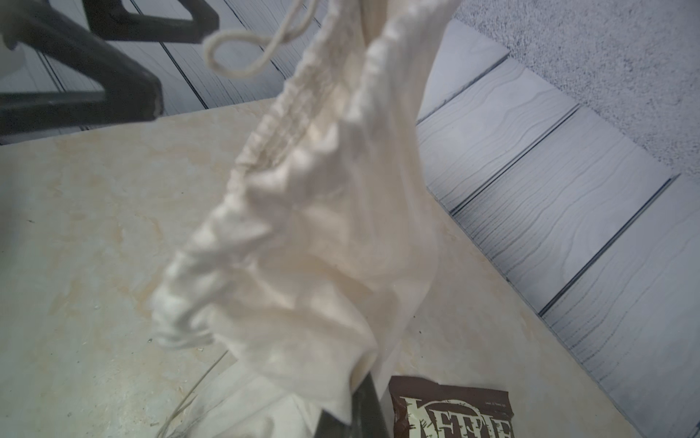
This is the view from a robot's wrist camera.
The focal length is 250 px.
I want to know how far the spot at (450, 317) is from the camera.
38.5 cm

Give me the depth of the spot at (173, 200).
41.0 cm

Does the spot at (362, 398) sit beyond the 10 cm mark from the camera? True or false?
False

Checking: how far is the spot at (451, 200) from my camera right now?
48.2 cm

